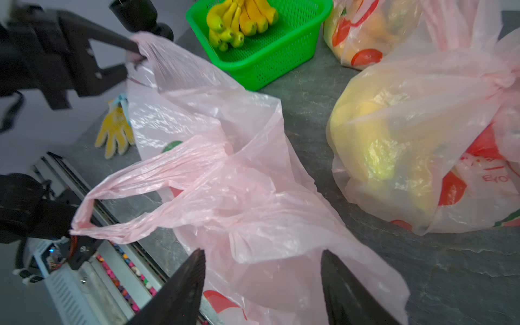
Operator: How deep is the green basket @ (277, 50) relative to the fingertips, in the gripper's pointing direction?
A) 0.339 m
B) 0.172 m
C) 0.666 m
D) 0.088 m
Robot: A)
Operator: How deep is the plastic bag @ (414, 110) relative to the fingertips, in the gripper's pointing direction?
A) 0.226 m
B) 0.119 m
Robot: B)
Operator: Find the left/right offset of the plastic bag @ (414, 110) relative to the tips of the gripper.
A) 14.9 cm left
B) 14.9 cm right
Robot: B)
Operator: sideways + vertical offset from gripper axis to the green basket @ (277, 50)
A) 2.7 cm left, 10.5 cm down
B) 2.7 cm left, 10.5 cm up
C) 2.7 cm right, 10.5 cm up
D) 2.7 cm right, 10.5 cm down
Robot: C)
